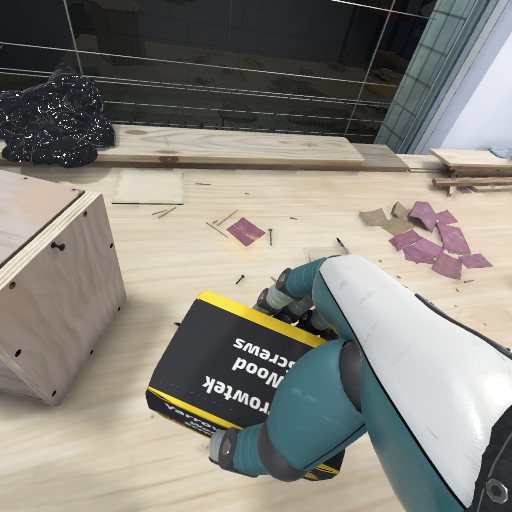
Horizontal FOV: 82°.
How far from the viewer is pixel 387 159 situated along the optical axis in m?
0.97

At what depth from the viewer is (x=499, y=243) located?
0.76 metres

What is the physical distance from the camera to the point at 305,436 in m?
0.09

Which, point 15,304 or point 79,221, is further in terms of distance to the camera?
point 79,221

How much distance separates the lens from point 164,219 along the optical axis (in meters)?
0.63

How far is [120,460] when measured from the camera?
33.7cm

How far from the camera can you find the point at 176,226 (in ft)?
2.05

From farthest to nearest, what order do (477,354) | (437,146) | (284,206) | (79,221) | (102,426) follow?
1. (437,146)
2. (284,206)
3. (102,426)
4. (79,221)
5. (477,354)

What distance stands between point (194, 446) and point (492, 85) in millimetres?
1258

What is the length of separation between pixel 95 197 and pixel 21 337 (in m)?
0.16

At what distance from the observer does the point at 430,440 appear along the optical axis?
2.42 inches

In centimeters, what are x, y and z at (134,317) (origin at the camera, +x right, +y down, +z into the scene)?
(-19.2, 9.7, 46.3)

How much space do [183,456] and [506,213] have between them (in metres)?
1.06

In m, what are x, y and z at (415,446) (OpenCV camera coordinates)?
(0.034, 0.041, 0.063)

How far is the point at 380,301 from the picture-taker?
9.7 centimetres

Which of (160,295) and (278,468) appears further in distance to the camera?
(160,295)

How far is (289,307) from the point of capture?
0.671 feet

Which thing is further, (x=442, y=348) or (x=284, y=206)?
(x=284, y=206)

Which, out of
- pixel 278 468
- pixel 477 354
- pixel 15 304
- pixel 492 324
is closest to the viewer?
pixel 477 354

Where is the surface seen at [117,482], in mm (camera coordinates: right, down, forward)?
(-152, 249, 323)

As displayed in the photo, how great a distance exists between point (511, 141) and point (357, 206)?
82.7cm

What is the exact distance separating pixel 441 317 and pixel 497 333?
0.62m

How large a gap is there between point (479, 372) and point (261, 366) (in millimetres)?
123
